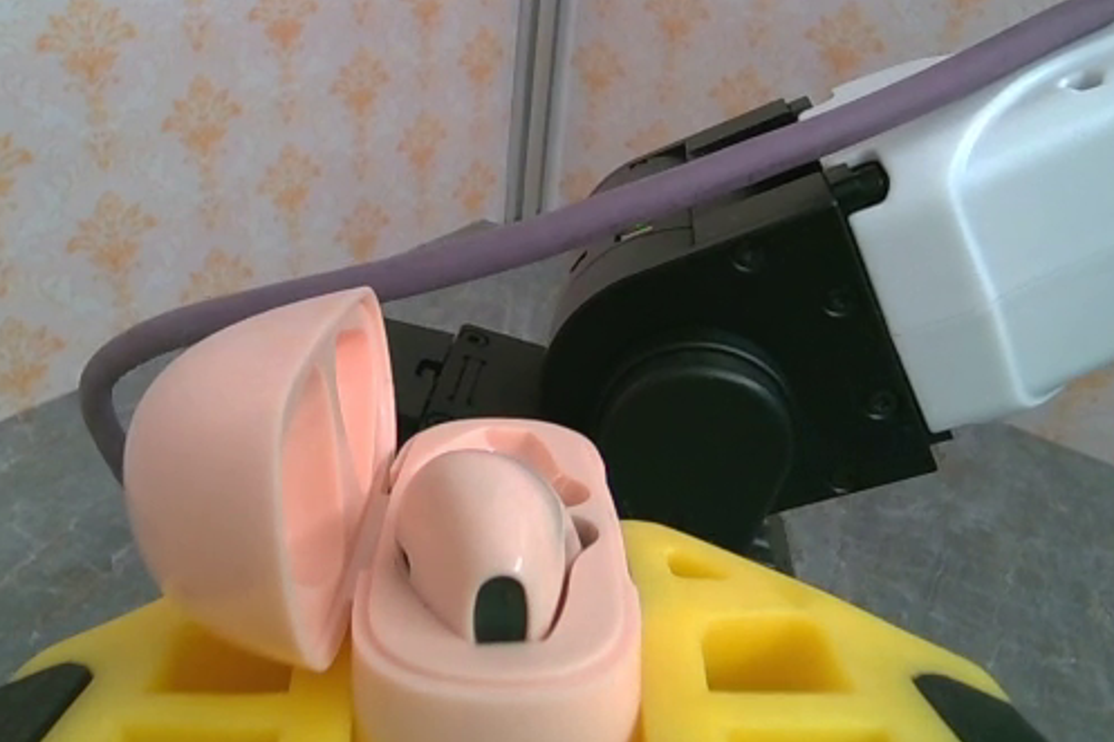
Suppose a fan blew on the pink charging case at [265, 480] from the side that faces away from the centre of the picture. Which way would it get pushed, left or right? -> Right
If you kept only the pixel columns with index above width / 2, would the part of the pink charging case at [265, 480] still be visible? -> No
